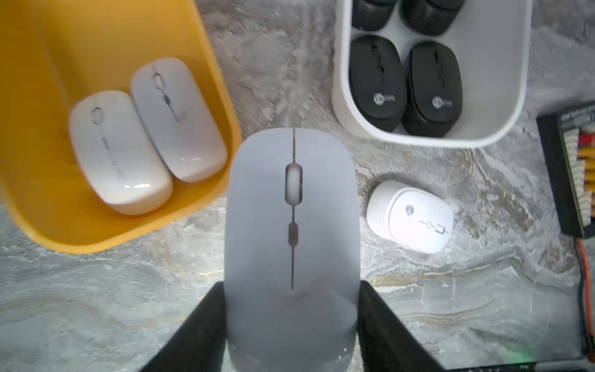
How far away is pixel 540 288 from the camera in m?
0.258

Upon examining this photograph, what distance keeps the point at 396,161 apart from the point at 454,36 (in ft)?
0.483

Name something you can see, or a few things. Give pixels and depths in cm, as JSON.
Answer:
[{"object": "white mouse", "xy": [291, 209], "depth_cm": 8.1}, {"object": "white box", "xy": [496, 80], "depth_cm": 19.8}]

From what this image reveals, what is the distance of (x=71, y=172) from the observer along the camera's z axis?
18.4 cm

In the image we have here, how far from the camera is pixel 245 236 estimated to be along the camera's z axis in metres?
0.080

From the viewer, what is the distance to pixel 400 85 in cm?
20.6

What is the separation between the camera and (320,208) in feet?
0.272

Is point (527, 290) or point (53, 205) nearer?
point (53, 205)

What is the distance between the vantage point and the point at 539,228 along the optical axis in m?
0.256

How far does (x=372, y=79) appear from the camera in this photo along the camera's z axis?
0.204 m

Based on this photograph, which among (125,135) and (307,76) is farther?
(307,76)

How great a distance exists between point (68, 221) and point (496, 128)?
0.370 meters

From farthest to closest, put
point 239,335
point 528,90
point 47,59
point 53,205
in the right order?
point 528,90, point 47,59, point 53,205, point 239,335

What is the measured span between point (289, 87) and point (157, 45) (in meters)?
0.136

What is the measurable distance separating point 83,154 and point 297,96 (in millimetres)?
198

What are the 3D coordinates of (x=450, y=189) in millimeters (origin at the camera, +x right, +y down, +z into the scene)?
(184, 13, 244)

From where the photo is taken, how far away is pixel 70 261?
0.666 ft

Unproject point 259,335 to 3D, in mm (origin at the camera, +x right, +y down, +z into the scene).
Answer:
(-12, 55, 77)
